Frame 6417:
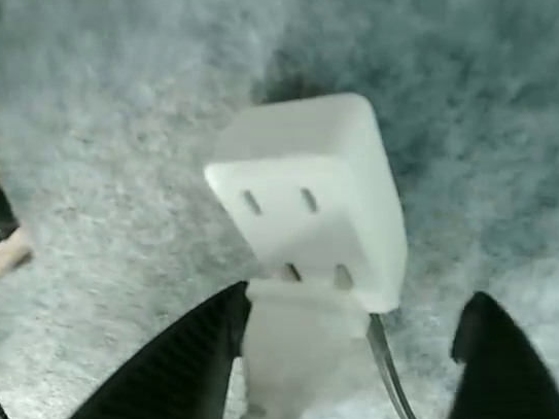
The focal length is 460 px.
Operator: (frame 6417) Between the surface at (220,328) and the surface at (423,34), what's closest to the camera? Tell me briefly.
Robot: Going with the surface at (423,34).
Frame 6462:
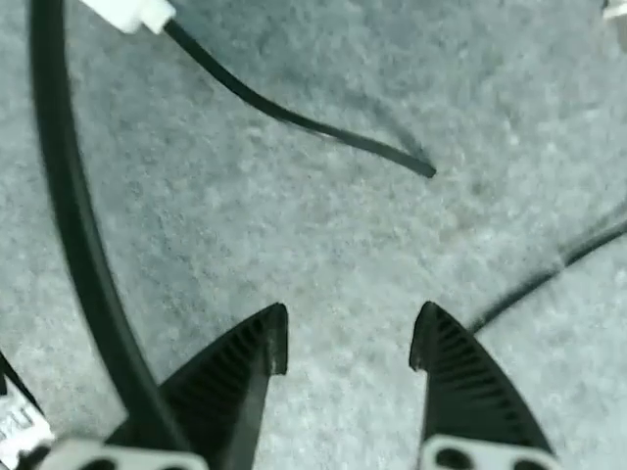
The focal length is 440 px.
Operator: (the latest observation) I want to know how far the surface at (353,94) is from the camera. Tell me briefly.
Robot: Roughly 7.2 in.
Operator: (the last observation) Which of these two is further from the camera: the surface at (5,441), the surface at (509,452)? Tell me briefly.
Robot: It would be the surface at (5,441).
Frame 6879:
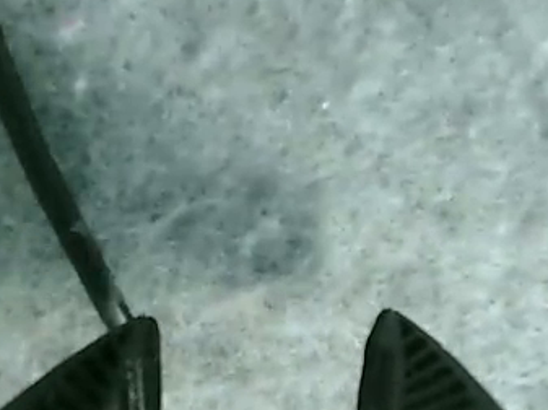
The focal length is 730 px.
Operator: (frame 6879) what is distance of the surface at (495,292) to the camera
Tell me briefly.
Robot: It's 5.6 in away.
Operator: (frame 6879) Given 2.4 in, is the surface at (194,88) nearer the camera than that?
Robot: nope
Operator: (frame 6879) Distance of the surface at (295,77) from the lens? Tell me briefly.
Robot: About 5.1 in.
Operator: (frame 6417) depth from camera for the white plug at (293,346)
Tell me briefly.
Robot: Depth: 3.9 in.
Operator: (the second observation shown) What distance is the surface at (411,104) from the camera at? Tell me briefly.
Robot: Roughly 7.3 in.
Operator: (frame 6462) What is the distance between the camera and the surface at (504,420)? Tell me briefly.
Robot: Estimated at 3.3 in.
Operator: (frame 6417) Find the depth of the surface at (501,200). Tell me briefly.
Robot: It's 4.1 in away.
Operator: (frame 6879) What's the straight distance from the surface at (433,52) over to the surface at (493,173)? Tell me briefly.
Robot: 1.0 in
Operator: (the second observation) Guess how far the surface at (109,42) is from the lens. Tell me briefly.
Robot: I'd say 6.8 in.
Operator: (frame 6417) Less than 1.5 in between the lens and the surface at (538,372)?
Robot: nope
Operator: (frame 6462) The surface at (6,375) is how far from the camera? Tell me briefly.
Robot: 8.3 in.
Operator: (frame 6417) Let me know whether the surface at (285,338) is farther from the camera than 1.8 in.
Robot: yep
